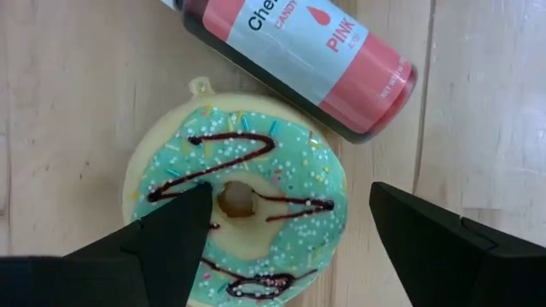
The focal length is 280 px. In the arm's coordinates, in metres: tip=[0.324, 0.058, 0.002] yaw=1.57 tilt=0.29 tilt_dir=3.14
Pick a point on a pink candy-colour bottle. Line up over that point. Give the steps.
Pink candy-colour bottle: pixel (298, 59)
Where the gripper would land: (299, 199)
Error right in the image ~ -0.003 m
Error up in the image ~ 0.048 m
Image right, in the arm's axes = (cos(yaw), sin(yaw)) = (cos(1.57), sin(1.57)) = (0.001, 1.000)
Image up, in the arm's axes = (-sin(yaw), cos(yaw)) = (-1.000, 0.001)
Move = error right * image right + error up * image up = -0.003 * (0.001, 1.000) + 0.048 * (-1.000, 0.001) = (-0.048, -0.003) m
New position = tip + move = (0.324, 0.058) + (-0.048, -0.003) = (0.276, 0.055) m
Length of the move = sqrt((-0.048)**2 + (-0.003)**2) = 0.048 m
Already lined up (within 0.02 m)? 0.048 >= 0.02, so no
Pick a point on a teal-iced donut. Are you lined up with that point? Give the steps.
Teal-iced donut: pixel (239, 200)
Where the gripper would land: (299, 199)
Error right in the image ~ -0.022 m
Error up in the image ~ 0.001 m
Image right, in the arm's axes = (cos(yaw), sin(yaw)) = (cos(1.57), sin(1.57)) = (0.001, 1.000)
Image up, in the arm's axes = (-sin(yaw), cos(yaw)) = (-1.000, 0.001)
Move = error right * image right + error up * image up = -0.022 * (0.001, 1.000) + 0.001 * (-1.000, 0.001) = (-0.001, -0.022) m
New position = tip + move = (0.324, 0.058) + (-0.001, -0.022) = (0.323, 0.036) m
Length of the move = sqrt((-0.001)**2 + (-0.022)**2) = 0.022 m
Lined up (within 0.02 m)? 0.022 >= 0.02, so no
